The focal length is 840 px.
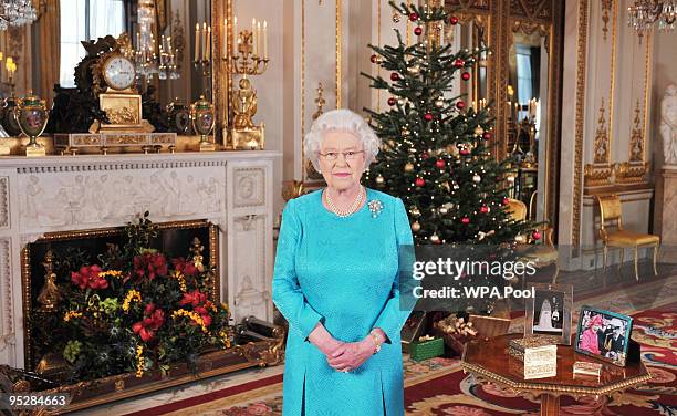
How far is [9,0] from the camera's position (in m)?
4.51

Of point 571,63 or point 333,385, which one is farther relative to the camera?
point 571,63

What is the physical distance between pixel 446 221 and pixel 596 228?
14.2 feet

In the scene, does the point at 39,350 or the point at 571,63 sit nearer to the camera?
the point at 39,350

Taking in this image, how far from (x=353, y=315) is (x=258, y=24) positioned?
11.9 ft

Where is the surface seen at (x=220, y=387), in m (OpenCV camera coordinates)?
(-0.73, 1.11, 5.18)

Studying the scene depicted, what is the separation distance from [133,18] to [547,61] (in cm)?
526

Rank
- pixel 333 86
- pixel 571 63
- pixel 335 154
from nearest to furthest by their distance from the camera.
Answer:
pixel 335 154, pixel 333 86, pixel 571 63

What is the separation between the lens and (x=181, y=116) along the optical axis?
231 inches

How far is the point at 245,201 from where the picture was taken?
5922mm

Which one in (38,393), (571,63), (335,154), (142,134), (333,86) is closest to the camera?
(335,154)

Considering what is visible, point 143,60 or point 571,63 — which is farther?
point 571,63

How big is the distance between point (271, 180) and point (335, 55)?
141 cm

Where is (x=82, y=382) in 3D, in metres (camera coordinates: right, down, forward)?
(-1.43, 0.98, 4.71)

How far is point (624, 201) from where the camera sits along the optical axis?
996 cm

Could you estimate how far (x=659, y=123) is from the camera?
10.3 meters

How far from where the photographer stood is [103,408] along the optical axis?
480 cm

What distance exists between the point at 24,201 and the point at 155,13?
1656mm

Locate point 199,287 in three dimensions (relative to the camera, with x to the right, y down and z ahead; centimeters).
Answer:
(-91, 52, 550)

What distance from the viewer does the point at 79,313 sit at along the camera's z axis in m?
4.88

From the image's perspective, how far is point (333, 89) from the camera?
689 cm

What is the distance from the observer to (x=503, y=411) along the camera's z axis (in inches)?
186

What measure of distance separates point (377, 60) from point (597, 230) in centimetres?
426
